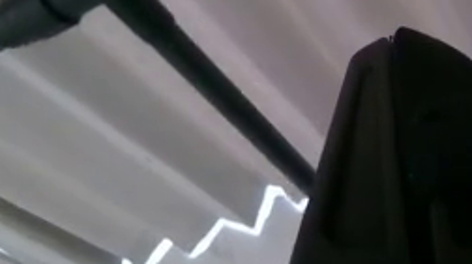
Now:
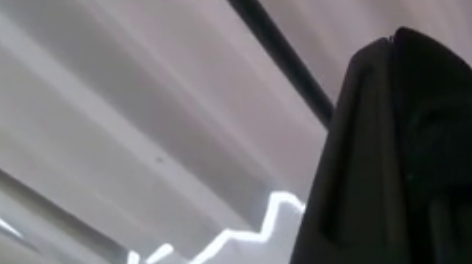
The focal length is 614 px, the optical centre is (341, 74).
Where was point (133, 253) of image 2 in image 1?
[126, 261]
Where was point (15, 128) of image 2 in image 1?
out of view
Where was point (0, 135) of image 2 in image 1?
out of view
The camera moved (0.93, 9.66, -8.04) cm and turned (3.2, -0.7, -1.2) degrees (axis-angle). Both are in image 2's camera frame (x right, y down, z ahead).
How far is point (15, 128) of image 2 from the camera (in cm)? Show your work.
Match in image 1: out of view, so can't triangulate
Estimated depth ≈ 135.5 cm
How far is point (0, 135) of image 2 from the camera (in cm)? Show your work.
Match in image 1: out of view, so can't triangulate
Estimated depth ≈ 135.9 cm
